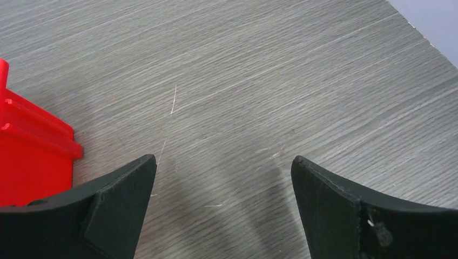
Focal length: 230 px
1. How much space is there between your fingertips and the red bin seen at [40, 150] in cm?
About 11.1 centimetres.
